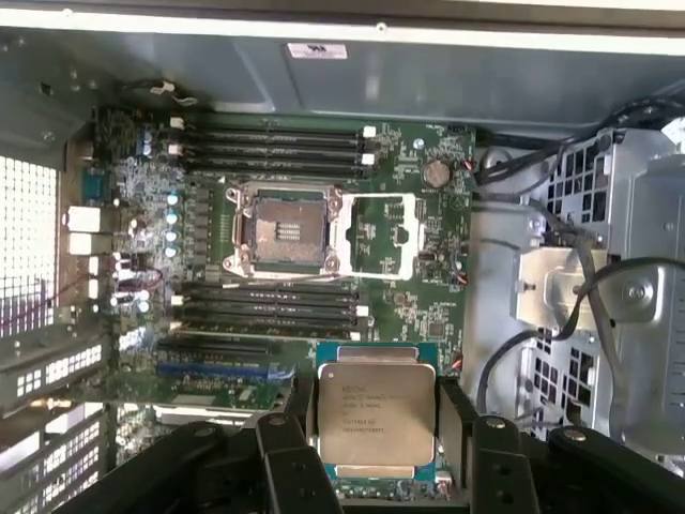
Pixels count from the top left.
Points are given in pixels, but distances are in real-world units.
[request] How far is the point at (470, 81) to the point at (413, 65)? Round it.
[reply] 4 cm
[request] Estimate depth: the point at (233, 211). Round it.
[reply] 34 cm
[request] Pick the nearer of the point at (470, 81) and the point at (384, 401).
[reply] the point at (384, 401)
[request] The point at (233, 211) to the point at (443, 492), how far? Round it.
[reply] 28 cm
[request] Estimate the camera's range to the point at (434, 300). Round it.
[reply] 34 cm
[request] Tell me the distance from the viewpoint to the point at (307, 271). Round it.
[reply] 34 cm
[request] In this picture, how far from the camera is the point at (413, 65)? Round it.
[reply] 24 cm
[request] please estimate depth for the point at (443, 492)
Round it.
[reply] 34 cm
